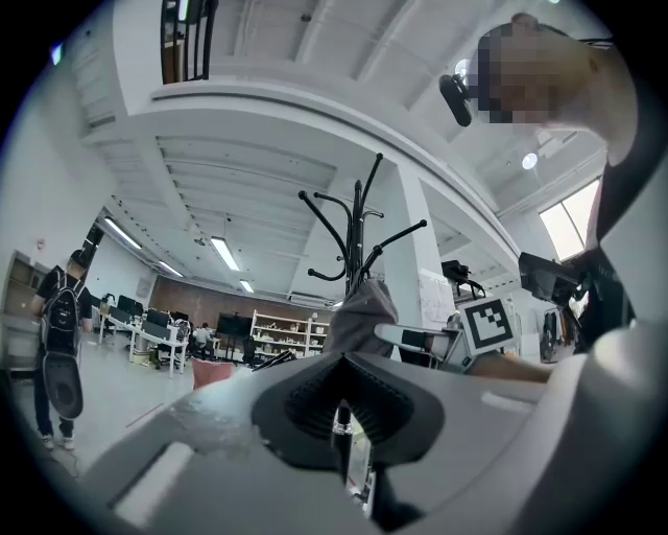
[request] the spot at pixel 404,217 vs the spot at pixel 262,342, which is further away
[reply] The spot at pixel 262,342 is further away.
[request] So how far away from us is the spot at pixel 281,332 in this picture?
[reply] It's 13.3 ft away.
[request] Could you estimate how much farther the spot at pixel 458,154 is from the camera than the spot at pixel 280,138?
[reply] It's 6.0 ft deeper.
